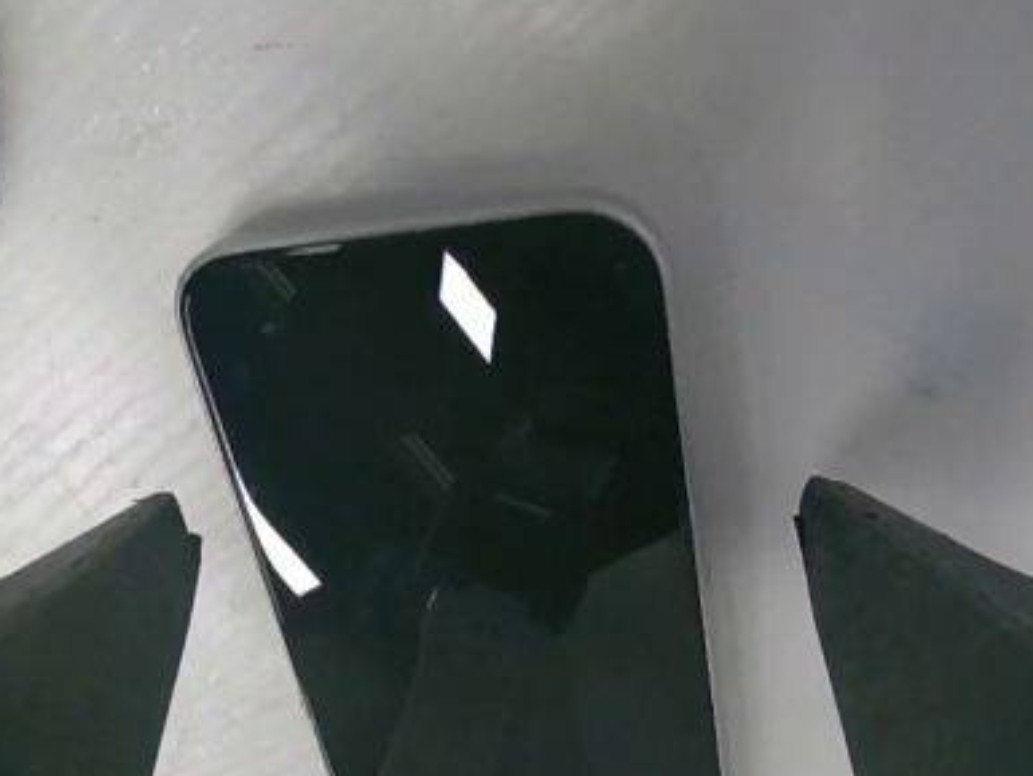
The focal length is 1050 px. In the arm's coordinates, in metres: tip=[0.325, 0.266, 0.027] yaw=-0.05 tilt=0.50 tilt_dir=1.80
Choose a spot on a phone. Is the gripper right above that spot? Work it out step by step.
Phone: at (444, 414)
Going straight down, the gripper lands at: (501, 493)
Offset right in the picture ≈ -0.008 m
Offset up in the picture ≈ 0.012 m
Picture right, in the arm's axes = (cos(yaw), sin(yaw)) = (cos(-0.05), sin(-0.05)) = (0.999, -0.050)
Picture up, in the arm's axes = (-sin(yaw), cos(yaw)) = (0.050, 0.999)
Move = offset right × picture right + offset up × picture up = -0.008 × (0.999, -0.050) + 0.012 × (0.050, 0.999) = (-0.007, 0.012) m
Target = tip + move = (0.325, 0.266) + (-0.007, 0.012) = (0.318, 0.278) m
Length of the move = √((-0.007)² + 0.012²) = 0.014 m
Lined up (within 0.02 m)? 0.014 < 0.02, so yes
